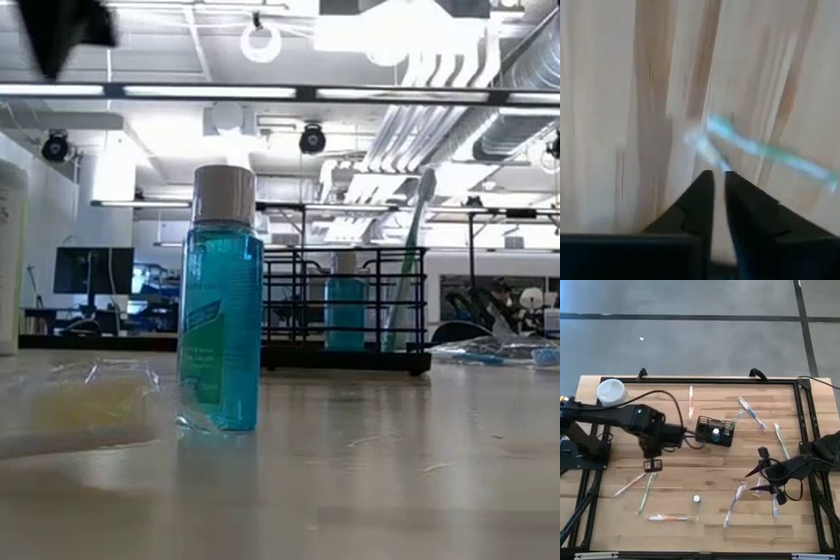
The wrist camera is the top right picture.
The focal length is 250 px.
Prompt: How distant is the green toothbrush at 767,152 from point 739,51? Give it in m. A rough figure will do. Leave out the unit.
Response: 0.13

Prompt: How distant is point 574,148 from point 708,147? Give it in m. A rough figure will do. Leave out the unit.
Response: 0.17

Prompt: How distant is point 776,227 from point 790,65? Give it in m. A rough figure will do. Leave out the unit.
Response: 0.26

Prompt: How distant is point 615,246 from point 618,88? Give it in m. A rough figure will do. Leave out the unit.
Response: 0.28

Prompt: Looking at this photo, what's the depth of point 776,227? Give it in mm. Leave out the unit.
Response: 61

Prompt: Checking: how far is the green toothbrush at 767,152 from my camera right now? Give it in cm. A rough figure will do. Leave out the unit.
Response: 32

